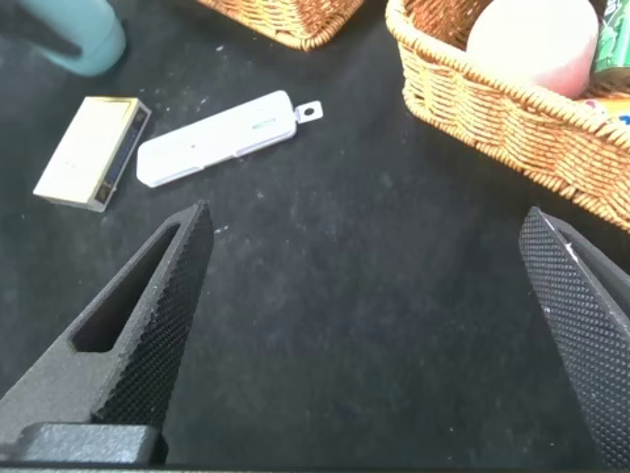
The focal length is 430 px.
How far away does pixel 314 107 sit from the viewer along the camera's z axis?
312 millimetres

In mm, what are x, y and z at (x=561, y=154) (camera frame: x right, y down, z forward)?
(122, -41, 205)

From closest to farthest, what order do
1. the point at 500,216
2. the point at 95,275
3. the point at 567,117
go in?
the point at 567,117 < the point at 500,216 < the point at 95,275

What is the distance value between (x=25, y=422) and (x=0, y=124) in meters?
0.481

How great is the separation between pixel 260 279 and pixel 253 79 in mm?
172

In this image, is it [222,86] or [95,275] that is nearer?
[95,275]

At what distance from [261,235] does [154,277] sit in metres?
0.188

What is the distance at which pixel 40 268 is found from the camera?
13.25 inches

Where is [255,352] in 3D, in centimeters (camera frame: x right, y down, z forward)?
(-3.4, 6.8, 25.0)

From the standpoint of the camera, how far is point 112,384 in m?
0.072

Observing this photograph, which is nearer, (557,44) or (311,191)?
(557,44)

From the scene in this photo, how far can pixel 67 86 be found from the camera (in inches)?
16.88

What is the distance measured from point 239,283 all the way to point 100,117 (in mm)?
205

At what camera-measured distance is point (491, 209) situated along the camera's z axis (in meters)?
0.237

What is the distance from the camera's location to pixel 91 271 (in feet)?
1.046

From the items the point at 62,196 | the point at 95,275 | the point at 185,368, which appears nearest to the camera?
the point at 185,368

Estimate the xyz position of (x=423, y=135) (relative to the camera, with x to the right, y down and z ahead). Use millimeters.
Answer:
(70, -64, 272)

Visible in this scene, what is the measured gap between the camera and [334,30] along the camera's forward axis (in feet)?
1.088

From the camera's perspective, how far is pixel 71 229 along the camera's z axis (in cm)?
34.3

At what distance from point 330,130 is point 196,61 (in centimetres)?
16.1

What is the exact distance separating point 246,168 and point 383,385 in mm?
177

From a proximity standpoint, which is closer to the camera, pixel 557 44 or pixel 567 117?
pixel 567 117

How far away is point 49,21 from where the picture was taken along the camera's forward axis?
36.0 centimetres
